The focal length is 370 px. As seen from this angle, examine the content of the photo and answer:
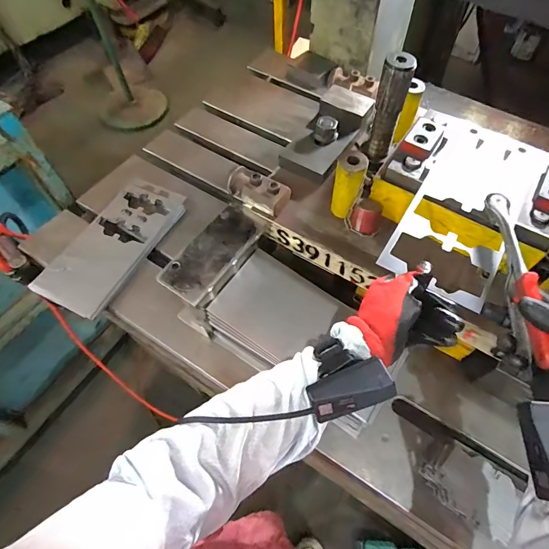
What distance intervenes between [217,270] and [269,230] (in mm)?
104

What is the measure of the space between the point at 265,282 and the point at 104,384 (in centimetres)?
140.9

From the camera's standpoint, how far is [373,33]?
0.841m

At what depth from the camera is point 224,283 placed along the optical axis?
52.3cm

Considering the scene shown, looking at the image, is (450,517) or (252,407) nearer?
(252,407)

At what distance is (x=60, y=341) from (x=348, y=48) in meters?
1.264

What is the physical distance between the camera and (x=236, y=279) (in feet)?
1.745

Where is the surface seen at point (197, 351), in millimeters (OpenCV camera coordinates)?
(-121, 124, 604)

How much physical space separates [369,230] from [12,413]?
53.30 inches

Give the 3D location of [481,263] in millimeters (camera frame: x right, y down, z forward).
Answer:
(237, -13, 403)

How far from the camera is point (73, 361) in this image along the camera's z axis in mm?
1410

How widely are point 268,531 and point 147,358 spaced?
1037mm

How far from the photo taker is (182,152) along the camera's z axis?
2.651 feet

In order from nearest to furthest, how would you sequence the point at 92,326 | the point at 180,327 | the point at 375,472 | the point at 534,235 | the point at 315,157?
the point at 534,235 → the point at 375,472 → the point at 315,157 → the point at 180,327 → the point at 92,326

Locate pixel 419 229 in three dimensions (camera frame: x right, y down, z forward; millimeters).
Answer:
(174, -54, 428)

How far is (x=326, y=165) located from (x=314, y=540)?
1194 mm

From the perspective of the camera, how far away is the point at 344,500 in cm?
119.0

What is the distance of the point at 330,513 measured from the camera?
120.1 cm

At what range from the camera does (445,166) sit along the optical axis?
48.0cm

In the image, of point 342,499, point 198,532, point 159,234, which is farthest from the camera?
point 342,499

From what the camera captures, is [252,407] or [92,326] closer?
[252,407]

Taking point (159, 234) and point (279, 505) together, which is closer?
point (159, 234)

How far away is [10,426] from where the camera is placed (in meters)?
1.302
